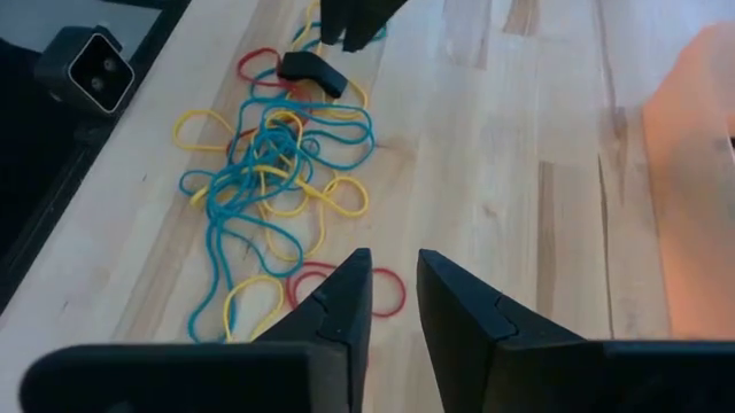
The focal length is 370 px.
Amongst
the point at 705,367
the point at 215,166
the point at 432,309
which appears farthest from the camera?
the point at 215,166

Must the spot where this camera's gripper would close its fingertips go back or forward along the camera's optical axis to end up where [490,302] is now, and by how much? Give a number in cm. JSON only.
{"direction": "back", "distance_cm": 3.5}

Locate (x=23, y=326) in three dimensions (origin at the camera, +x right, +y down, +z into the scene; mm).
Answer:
(-207, 74, 224)

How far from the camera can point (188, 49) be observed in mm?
318

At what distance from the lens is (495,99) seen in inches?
11.68

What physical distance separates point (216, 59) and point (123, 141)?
0.329ft

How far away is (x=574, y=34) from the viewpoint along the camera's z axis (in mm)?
328

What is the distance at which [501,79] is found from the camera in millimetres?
305

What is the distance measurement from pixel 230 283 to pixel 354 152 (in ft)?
0.406

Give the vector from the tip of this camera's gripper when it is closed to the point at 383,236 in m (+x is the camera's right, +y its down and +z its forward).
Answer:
(0.001, 0.003, 0.139)

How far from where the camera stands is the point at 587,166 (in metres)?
0.271

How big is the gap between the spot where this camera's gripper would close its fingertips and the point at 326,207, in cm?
15.3

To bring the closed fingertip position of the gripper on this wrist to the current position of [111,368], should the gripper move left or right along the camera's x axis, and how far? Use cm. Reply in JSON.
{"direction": "left", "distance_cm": 3.3}

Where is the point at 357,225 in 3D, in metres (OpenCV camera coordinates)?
(-0.005, 0.014, 0.252)

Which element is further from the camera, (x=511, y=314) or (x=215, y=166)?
(x=215, y=166)

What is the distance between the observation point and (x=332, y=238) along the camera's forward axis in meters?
0.248

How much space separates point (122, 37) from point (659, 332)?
1.506ft

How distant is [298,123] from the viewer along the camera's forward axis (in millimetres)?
270

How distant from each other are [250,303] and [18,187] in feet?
0.623

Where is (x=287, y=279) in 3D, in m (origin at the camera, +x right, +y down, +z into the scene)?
(-0.049, 0.047, 0.236)

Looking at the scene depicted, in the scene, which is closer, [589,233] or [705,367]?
[705,367]

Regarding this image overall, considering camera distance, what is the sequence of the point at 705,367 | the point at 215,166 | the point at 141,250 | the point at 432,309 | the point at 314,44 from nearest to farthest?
1. the point at 705,367
2. the point at 432,309
3. the point at 141,250
4. the point at 215,166
5. the point at 314,44

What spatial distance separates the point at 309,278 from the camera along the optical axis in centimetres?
23.7

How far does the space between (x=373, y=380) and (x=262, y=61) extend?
258 millimetres

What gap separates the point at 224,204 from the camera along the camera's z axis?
25.3 cm

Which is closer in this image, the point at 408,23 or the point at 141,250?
the point at 141,250

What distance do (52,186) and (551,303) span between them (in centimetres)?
34.5
